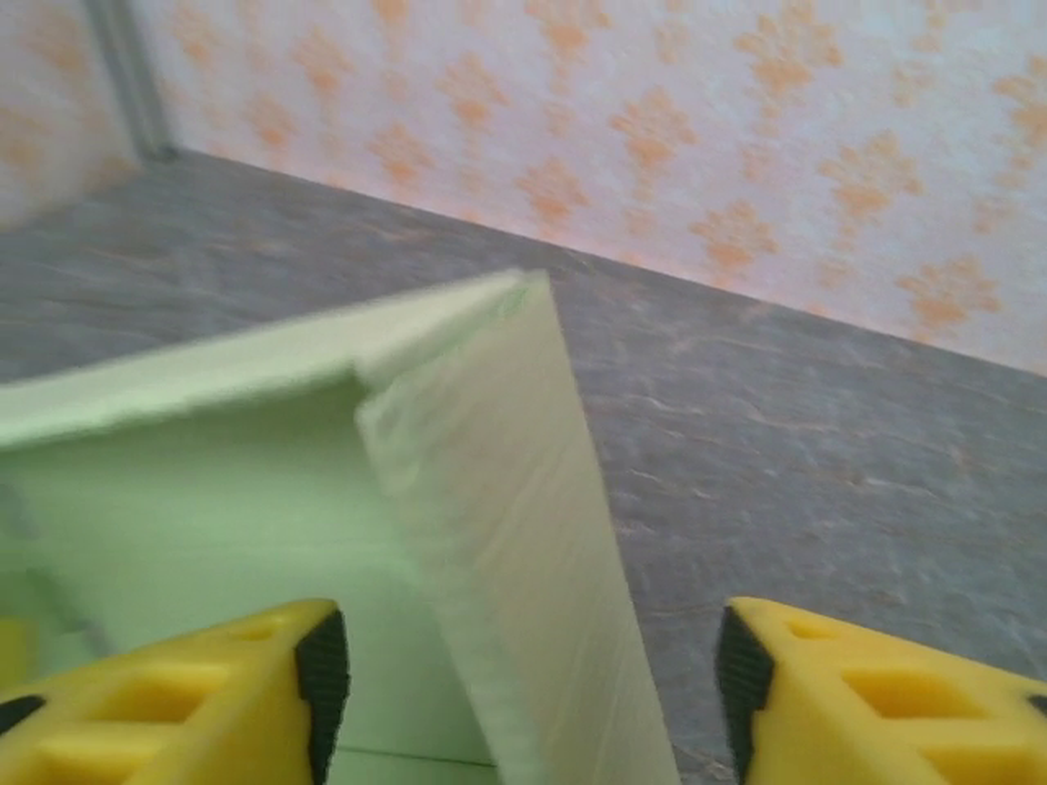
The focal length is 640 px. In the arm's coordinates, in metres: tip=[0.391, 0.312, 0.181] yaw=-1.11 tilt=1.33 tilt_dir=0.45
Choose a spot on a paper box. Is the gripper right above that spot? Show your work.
Paper box: pixel (386, 458)
Going straight down, the gripper lands at: (532, 627)
Error right in the picture ≈ -0.014 m
Error up in the picture ≈ -0.011 m, after correcting for the viewing angle (in raw pixels, the point is above the landing spot)
Picture right, in the arm's axes = (cos(yaw), sin(yaw)) = (cos(-1.11), sin(-1.11)) = (0.445, -0.896)
Picture up, in the arm's axes = (-sin(yaw), cos(yaw)) = (0.896, 0.445)
Move = error right * picture right + error up * picture up = -0.014 * (0.445, -0.896) + (-0.011) * (0.896, 0.445) = (-0.016, 0.008) m
Target = tip + move = (0.391, 0.312) + (-0.016, 0.008) = (0.375, 0.320) m
Length of the move = sqrt((-0.016)^2 + 0.008^2) = 0.018 m
Lined up (within 0.02 m)? 0.018 < 0.02, so yes
